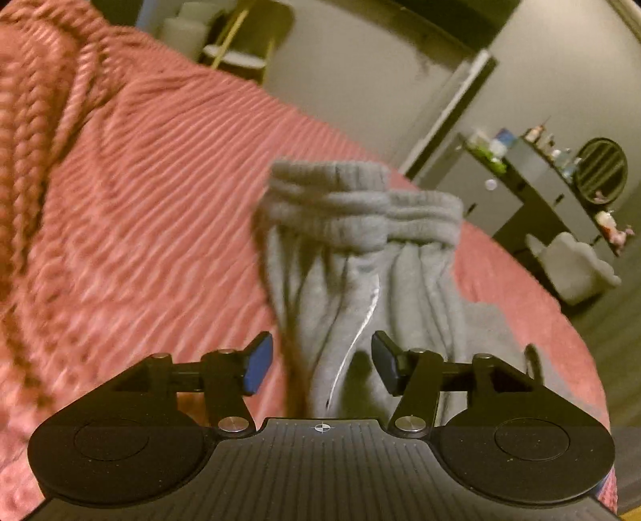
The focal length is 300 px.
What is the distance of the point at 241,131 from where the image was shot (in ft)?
1.155

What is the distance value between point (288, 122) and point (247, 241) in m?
0.276

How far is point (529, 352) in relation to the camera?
29.8cm

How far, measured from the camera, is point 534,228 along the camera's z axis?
1284 mm

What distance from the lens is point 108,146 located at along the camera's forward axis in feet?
0.771

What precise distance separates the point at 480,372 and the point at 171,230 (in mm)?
223

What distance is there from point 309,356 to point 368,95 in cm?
182.3

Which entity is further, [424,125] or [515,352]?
[424,125]

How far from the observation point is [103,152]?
228 millimetres

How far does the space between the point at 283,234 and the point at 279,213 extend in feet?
0.055

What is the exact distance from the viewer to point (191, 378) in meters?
0.085

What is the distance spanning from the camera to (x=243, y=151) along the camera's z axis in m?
0.325

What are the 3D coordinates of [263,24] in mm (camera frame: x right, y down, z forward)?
(-363, -1543, 1404)

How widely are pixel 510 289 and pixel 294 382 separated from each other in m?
0.446

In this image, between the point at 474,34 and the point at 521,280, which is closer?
the point at 521,280

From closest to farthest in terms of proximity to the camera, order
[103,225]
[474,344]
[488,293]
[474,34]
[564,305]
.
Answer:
[103,225]
[474,344]
[488,293]
[474,34]
[564,305]

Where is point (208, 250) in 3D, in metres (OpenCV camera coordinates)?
(-0.085, -0.012, 0.216)

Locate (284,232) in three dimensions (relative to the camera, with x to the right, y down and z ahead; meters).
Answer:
(-0.026, -0.025, 0.214)

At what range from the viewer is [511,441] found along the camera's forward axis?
0.047m

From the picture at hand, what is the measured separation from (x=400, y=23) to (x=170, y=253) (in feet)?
6.066

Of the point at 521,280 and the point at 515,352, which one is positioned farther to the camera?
the point at 521,280

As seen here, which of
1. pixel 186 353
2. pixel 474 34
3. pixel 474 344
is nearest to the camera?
pixel 186 353

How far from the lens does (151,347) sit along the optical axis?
0.533ft
